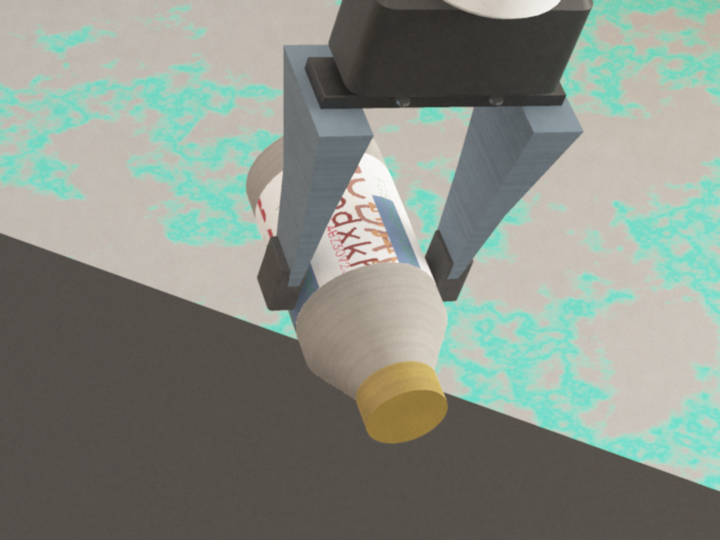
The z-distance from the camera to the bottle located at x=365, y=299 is 29.0 inches.
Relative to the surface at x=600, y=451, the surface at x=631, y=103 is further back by 53.1 inches.
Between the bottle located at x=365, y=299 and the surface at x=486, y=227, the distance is 2.0 inches.
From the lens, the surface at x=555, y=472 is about 40.6 inches away.
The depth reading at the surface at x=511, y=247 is 86.0 inches.
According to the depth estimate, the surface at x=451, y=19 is 25.9 inches from the camera.
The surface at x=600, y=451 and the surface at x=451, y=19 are 17.0 inches apart.
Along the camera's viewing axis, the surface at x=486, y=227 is 29.3 inches out.
